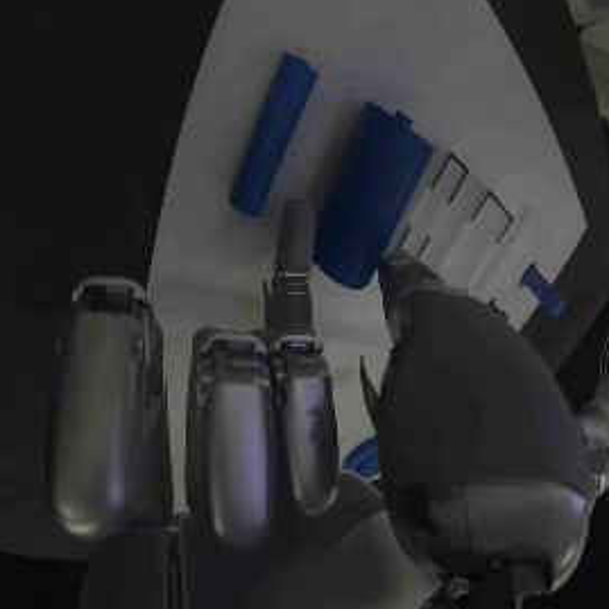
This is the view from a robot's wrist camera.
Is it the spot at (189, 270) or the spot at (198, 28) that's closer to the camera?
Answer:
The spot at (198, 28)
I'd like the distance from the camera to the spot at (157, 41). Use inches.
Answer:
3.5 inches
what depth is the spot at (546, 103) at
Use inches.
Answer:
5.9 inches
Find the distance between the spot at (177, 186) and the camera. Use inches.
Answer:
4.6 inches
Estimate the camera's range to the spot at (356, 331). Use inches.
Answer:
8.0 inches
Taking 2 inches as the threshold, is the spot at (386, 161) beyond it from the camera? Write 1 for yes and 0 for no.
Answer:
1
